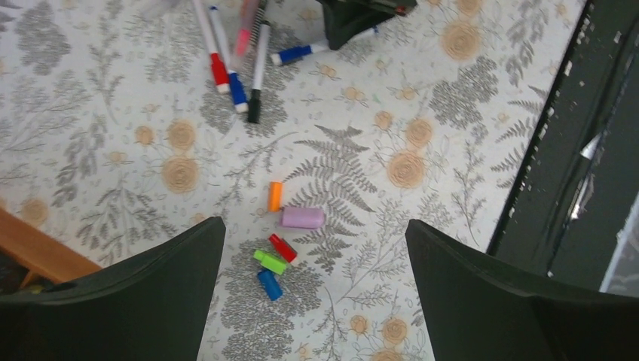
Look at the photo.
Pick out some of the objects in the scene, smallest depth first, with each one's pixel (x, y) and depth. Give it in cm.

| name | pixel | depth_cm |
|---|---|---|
| purple block | [305, 218] | 32.3 |
| red marker cap | [221, 77] | 32.5 |
| white red marker | [221, 78] | 32.5 |
| white blue marker | [295, 53] | 32.5 |
| blue marker cap | [295, 53] | 32.5 |
| white blue marker | [240, 98] | 32.6 |
| blue marker cap | [240, 99] | 32.6 |
| white black marker | [254, 103] | 32.7 |
| green marker cap | [267, 261] | 33.1 |
| blue marker cap | [267, 278] | 33.2 |
| red marker cap | [280, 245] | 33.2 |
| orange marker cap | [276, 189] | 33.2 |

